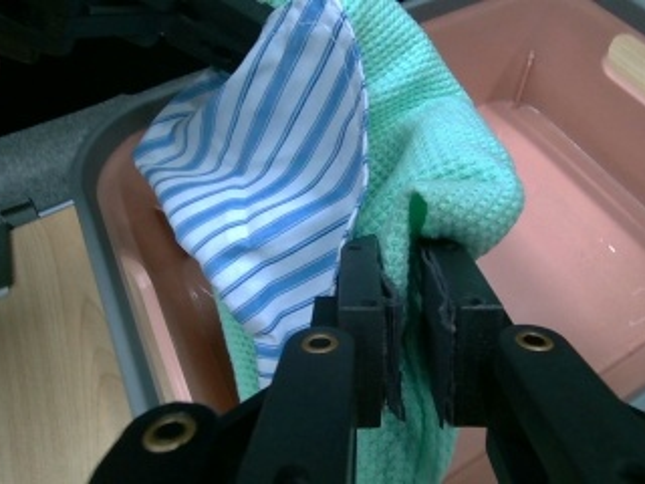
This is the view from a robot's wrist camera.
Prompt: i need the depth for the green cloth at pixel (440, 142)
[inches]
Response: Roughly 3.9 inches

Prompt: Please tell me the depth of the point at (111, 218) as seen from the camera. [inches]
Response: Roughly 7.1 inches

Prompt: Assess if the striped cloth at pixel (269, 190) is at a larger distance from the camera than the point at (541, 309). (Y/N)
Response: N

Prompt: Check whether the distance from the camera to the point at (313, 273) exceeds 2 inches. (Y/N)
Response: Y

